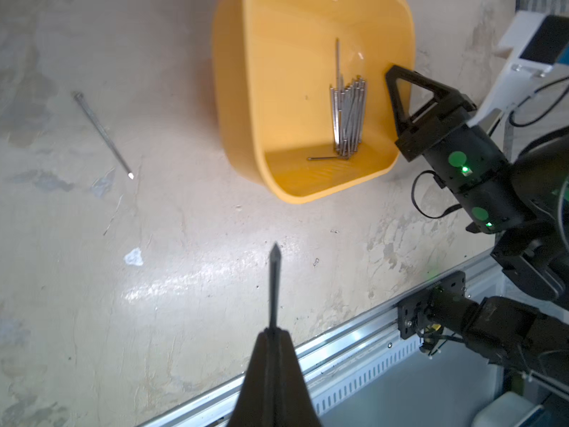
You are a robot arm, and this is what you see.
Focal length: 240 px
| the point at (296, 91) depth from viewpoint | 27.1 centimeters. |
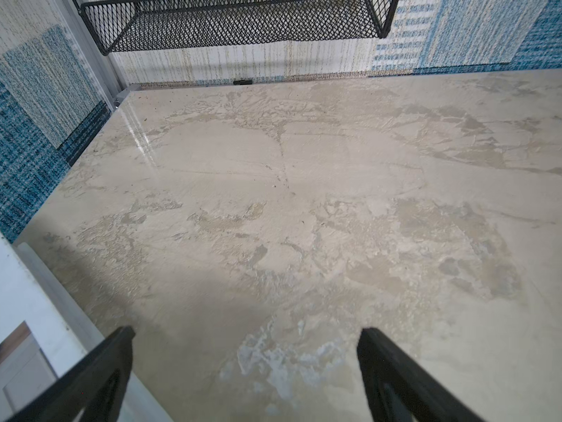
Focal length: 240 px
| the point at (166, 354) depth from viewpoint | 15.1 centimeters. |
